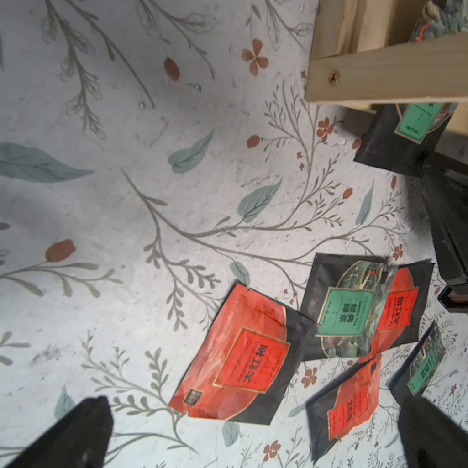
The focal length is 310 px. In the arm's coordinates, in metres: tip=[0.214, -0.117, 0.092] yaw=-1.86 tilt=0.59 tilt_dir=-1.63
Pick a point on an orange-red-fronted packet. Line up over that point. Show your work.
Orange-red-fronted packet: pixel (247, 361)
Going straight down, the gripper lands at: (166, 297)
Error right in the picture: about 0.046 m
Error up in the picture: about -0.056 m
Picture right, in the arm's axes = (cos(yaw), sin(yaw)) = (cos(-1.86), sin(-1.86)) = (-0.285, -0.958)
Picture up, in the arm's axes = (-sin(yaw), cos(yaw)) = (0.958, -0.285)
Move = error right * picture right + error up * picture up = 0.046 * (-0.285, -0.958) + (-0.056) * (0.958, -0.285) = (-0.067, -0.028) m
Goal = tip + move = (0.214, -0.117) + (-0.067, -0.028) = (0.147, -0.145) m
Length of the move = sqrt((-0.067)^2 + (-0.028)^2) = 0.073 m
Lined up to begin with (within 0.02 m)? 0.073 >= 0.02, so no
